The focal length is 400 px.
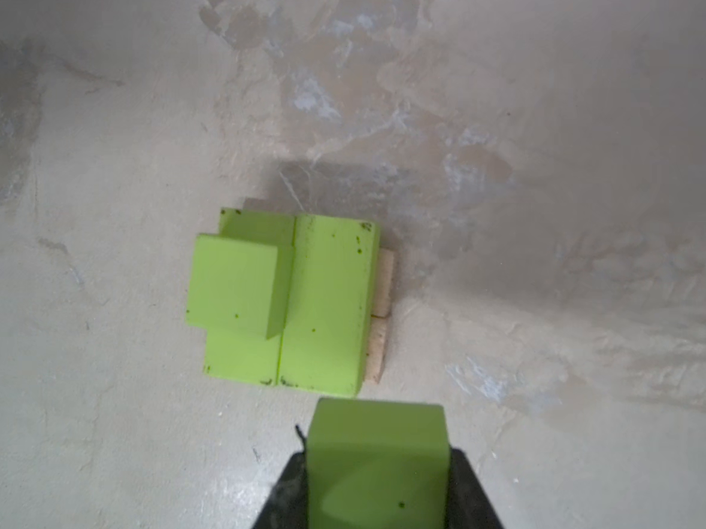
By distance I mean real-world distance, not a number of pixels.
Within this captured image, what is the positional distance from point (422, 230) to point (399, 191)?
0.018 meters

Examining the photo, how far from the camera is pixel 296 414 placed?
0.182 meters

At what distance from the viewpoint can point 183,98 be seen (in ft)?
0.626

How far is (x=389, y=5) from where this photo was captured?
170 millimetres

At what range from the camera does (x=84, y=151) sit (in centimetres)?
20.2

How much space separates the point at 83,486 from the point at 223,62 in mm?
200

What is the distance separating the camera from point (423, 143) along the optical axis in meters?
0.168

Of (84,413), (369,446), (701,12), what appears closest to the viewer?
(369,446)

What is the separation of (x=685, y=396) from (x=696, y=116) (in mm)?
101

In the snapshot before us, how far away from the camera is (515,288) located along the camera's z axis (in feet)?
0.531

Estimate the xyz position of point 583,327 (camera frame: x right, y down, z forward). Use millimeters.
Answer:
(92, 23, 157)

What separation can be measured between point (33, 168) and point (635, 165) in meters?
0.274

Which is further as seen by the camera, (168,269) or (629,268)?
(168,269)

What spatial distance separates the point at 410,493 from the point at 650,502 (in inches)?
5.12

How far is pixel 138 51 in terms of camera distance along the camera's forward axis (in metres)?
0.195

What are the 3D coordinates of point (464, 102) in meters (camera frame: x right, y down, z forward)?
(0.047, -0.063, 0.164)

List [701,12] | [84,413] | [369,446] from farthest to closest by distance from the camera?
[84,413] → [701,12] → [369,446]

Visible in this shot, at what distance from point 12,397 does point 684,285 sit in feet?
1.008

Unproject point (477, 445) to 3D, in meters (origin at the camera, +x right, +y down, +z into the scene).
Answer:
(0.052, 0.069, 0.166)

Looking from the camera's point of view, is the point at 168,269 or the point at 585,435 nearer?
the point at 585,435

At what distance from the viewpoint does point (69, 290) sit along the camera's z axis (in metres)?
0.205

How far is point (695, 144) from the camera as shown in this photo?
0.147 meters

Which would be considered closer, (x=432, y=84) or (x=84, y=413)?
(x=432, y=84)
